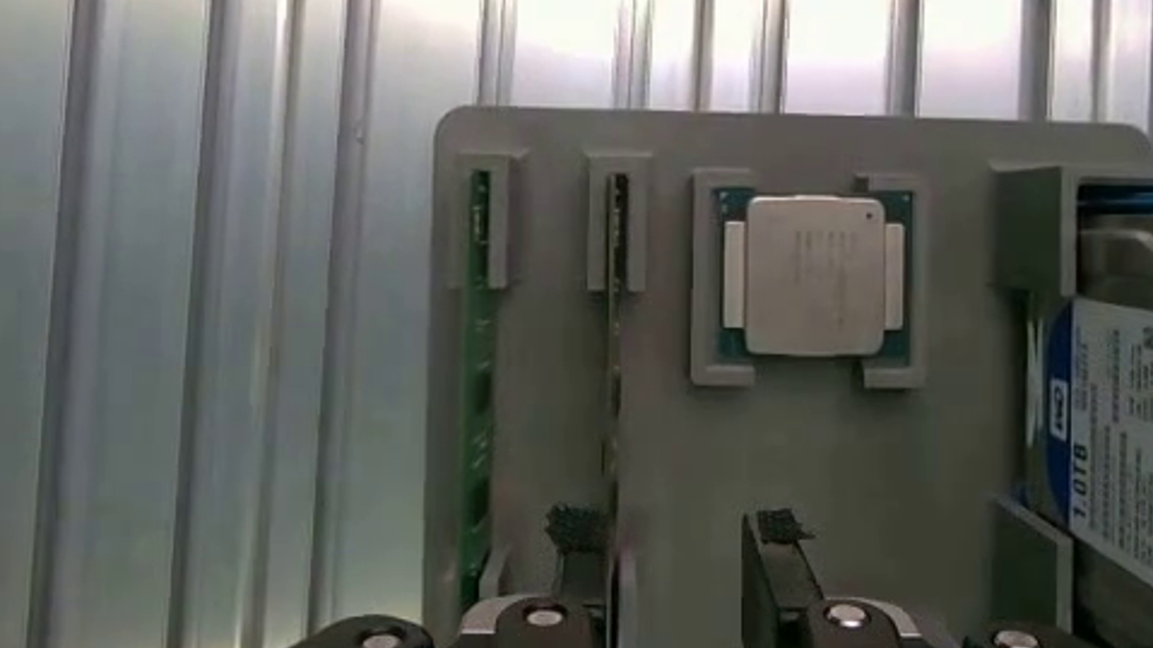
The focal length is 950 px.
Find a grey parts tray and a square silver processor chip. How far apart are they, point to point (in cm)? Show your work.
Grey parts tray: at (887, 451), depth ≈ 26.7 cm
Square silver processor chip: at (812, 246), depth ≈ 25.5 cm
Gap across the image ≈ 6.3 cm
Depth gap = 26.7 - 25.5 = 1.2 cm
Total distance = √(gap across the image² + depth gap²) = √(6.3² + 1.2²) = 6.4 cm
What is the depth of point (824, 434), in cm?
26.6
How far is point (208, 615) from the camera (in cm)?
26.7
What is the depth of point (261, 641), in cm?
26.7
